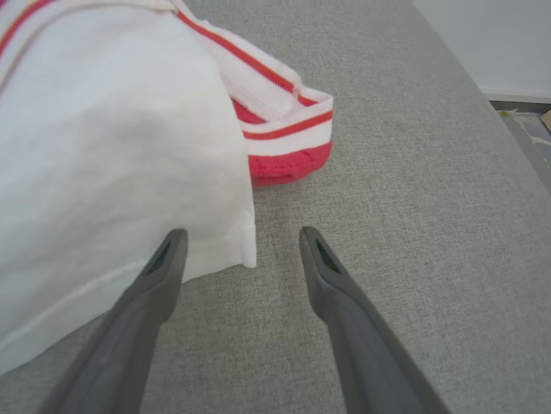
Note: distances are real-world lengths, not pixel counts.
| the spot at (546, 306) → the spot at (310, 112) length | 172 mm |
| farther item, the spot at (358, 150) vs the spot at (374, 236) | the spot at (358, 150) |
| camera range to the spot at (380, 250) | 143 mm |
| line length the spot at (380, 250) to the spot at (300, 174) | 60 mm |
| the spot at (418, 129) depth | 194 mm |
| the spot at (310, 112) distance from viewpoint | 119 mm |
